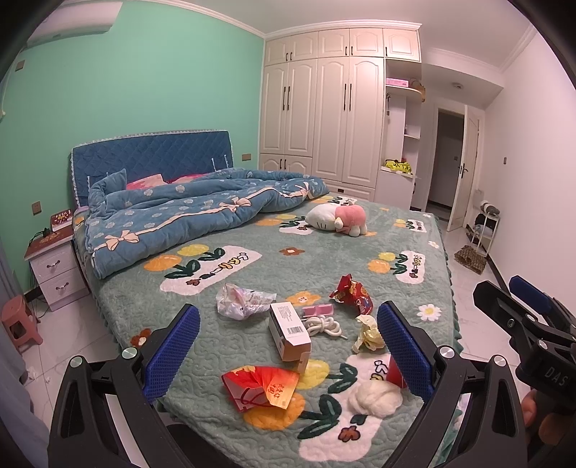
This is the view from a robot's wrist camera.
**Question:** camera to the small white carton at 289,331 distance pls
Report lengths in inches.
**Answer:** 14.4 in

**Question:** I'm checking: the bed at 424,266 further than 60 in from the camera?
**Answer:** no

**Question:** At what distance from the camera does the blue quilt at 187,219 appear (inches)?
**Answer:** 32.5 in

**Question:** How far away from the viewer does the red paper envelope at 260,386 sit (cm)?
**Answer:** 27.1 cm

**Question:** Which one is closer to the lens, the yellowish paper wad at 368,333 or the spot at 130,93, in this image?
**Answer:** the yellowish paper wad at 368,333

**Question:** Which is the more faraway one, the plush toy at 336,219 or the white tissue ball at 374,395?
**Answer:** the plush toy

